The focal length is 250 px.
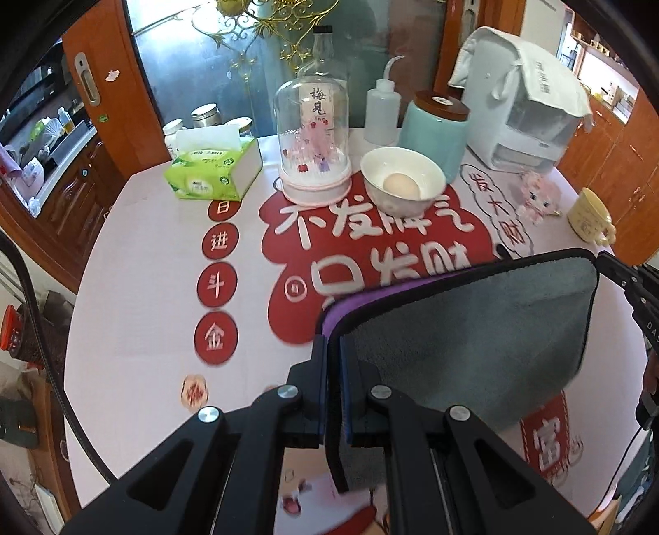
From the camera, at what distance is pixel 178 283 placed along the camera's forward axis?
0.292 metres

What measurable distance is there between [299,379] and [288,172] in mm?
301

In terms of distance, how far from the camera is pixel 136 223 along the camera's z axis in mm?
353

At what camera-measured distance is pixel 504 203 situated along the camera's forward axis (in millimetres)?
364

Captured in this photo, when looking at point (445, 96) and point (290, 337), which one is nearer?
point (290, 337)

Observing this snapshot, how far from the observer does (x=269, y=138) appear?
45.4cm

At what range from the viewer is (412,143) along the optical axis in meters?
0.326

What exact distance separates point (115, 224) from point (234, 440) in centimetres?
51.1

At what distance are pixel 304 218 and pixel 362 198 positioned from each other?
0.091 m

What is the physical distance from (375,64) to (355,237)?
35.6 centimetres

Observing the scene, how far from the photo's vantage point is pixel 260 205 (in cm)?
35.4

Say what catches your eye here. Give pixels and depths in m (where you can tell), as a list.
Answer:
- thin purple strip (350,307)
- towel (466,342)
- round table (144,288): 0.289 m
- tissue box (214,171): 0.309 m
- egg (402,179): 0.302 m

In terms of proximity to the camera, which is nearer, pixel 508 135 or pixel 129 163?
pixel 508 135

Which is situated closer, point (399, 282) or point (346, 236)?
point (399, 282)

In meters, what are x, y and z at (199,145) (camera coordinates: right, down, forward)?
(-0.199, -0.207, 0.318)

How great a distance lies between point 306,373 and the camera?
84 millimetres

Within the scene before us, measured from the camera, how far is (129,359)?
239 mm

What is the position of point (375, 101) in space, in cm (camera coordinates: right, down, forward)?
(8.3, -30.7, 35.4)
